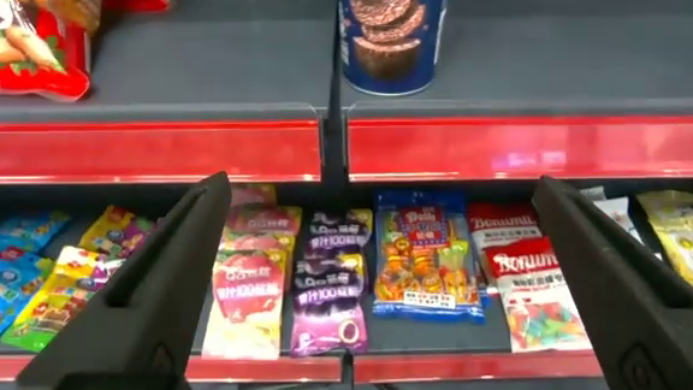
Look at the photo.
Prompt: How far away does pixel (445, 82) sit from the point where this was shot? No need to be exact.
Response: About 27 cm

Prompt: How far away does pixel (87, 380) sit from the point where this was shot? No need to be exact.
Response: About 6 cm

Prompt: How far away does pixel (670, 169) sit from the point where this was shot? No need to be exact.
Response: About 25 cm

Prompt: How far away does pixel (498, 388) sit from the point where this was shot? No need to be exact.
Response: About 86 cm

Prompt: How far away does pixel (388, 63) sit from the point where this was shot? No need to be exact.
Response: About 24 cm

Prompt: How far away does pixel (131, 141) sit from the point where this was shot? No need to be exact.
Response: About 26 cm

